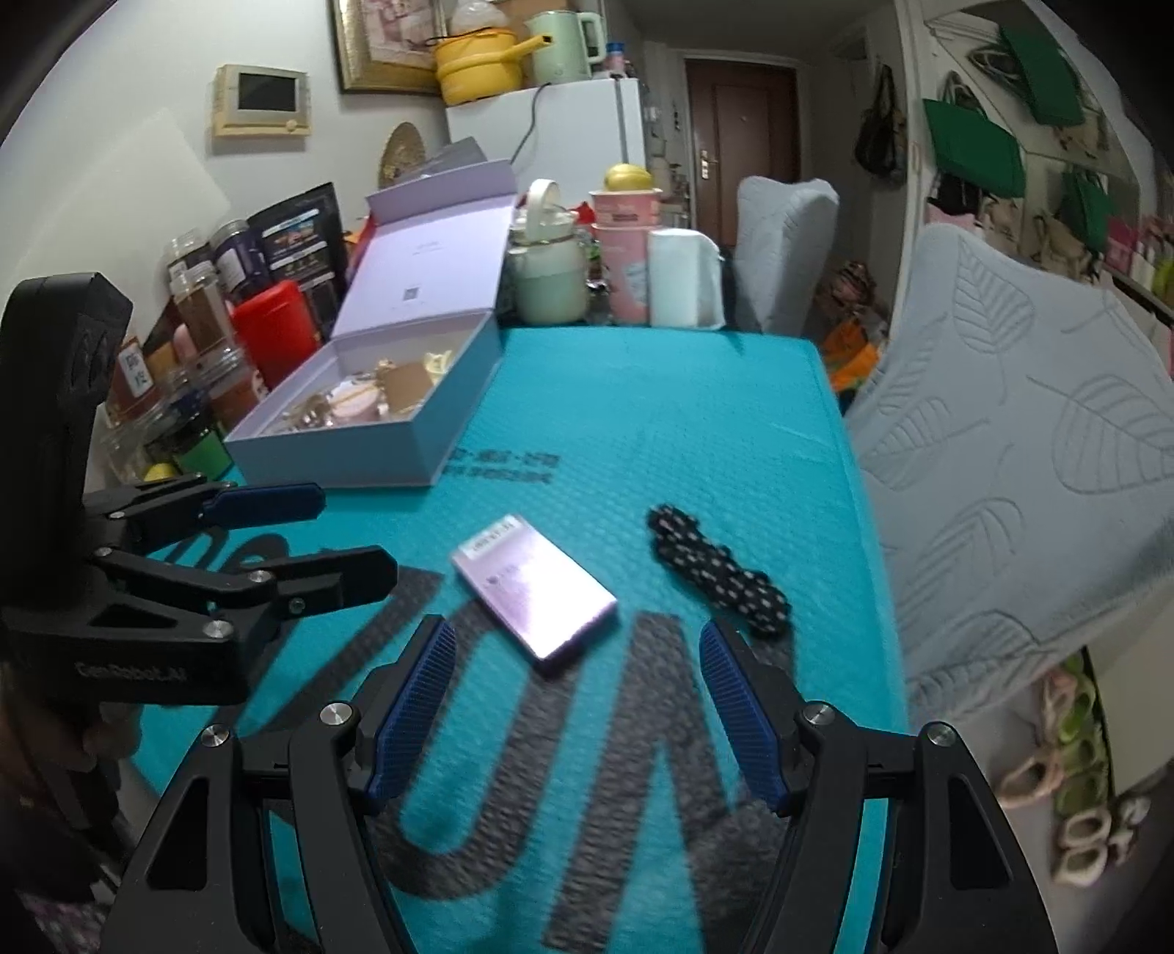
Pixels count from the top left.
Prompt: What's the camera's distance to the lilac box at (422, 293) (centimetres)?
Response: 47.1 centimetres

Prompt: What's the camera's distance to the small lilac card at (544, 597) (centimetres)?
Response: 22.5 centimetres

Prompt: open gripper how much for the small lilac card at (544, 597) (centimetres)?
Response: 5.0 centimetres

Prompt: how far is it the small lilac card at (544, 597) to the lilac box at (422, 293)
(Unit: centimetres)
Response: 41.8 centimetres

